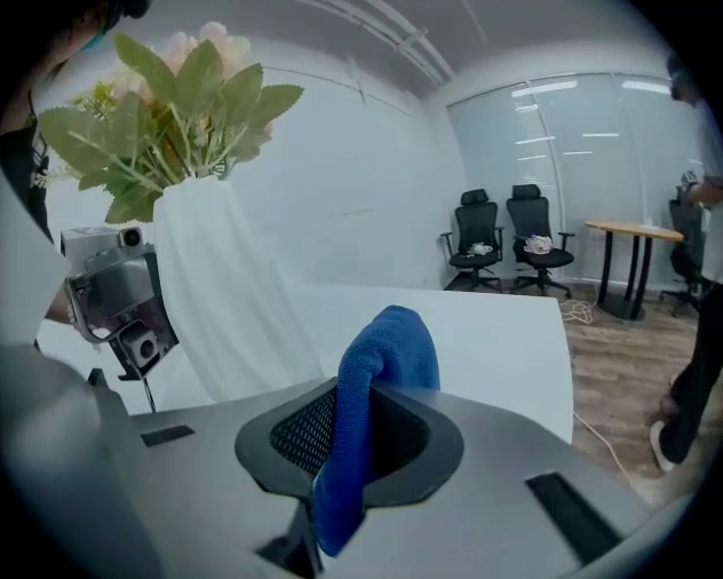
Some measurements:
The blue cloth at column 384, row 364 sits eight centimetres from the camera.
The spot at column 404, row 187 and the spot at column 229, row 204 differ in depth, and the closer of them is the spot at column 229, row 204.
The spot at column 380, row 248 lies at roughly one hundred twenty centimetres from the camera.
The actual distance between the spot at column 380, row 248 and the spot at column 229, row 204 is close to ninety-three centimetres.
As for the spot at column 256, row 192 and the spot at column 316, row 177, the farther away is the spot at column 316, row 177.
Measured in 3D, the distance from the spot at column 269, row 225 to the blue cloth at column 384, row 364 is eighty-five centimetres.
The range from the camera to the spot at column 269, row 225 is seventy-three centimetres.
